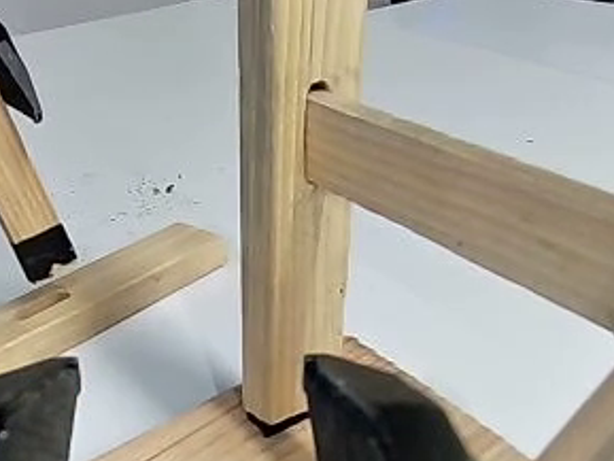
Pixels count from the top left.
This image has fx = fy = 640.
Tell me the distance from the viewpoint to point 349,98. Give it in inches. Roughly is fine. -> Relative to the camera, point 349,98 sits at a depth of 8 in.
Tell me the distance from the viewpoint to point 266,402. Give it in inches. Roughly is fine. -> Relative to the camera, point 266,402 sits at a depth of 9 in.
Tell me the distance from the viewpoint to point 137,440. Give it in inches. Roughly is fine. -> Relative to the camera, point 137,440 sits at a depth of 9 in.
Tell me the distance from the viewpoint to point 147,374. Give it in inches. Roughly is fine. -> Relative to the camera, point 147,374 sits at a depth of 11 in.
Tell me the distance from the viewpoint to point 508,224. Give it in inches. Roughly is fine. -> Relative to the camera, point 508,224 sits at a depth of 6 in.
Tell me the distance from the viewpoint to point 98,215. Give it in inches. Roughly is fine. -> Relative to the camera, point 98,215 sits at a depth of 17 in.
